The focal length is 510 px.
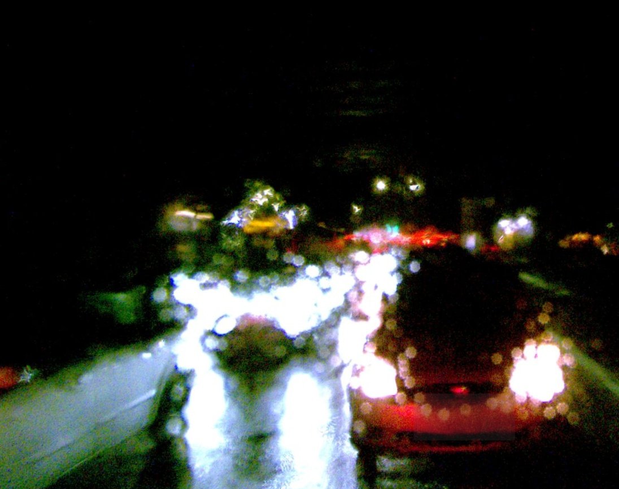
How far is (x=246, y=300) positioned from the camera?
8700 mm

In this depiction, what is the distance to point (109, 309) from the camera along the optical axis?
15.0 ft

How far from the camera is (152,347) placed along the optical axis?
474 cm

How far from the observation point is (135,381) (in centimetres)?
433

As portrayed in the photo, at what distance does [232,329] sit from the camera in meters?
8.73

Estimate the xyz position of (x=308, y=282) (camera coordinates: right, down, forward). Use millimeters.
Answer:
(73, 739, 10790)

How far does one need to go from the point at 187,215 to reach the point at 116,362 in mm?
22055

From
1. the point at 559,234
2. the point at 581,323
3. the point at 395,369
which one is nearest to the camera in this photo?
the point at 395,369

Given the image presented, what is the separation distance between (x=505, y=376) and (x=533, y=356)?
51 cm

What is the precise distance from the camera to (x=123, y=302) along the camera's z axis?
4787mm

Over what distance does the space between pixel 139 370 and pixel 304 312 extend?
4.47m

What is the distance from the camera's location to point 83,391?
12.5 feet

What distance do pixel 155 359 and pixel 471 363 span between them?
8.29 ft

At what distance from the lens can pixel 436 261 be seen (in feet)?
32.7

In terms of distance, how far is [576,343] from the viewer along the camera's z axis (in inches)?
279

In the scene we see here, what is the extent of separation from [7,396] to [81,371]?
748 millimetres

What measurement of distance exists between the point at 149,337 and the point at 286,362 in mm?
3934

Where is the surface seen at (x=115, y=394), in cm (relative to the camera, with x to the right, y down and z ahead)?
(-128, 105, 413)

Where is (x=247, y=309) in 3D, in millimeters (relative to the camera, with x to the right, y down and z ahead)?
(-877, 1014, 8758)

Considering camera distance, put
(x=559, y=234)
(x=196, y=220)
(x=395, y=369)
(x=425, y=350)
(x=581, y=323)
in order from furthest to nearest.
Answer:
(x=559, y=234) > (x=196, y=220) > (x=581, y=323) > (x=425, y=350) > (x=395, y=369)

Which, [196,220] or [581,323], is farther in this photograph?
[196,220]
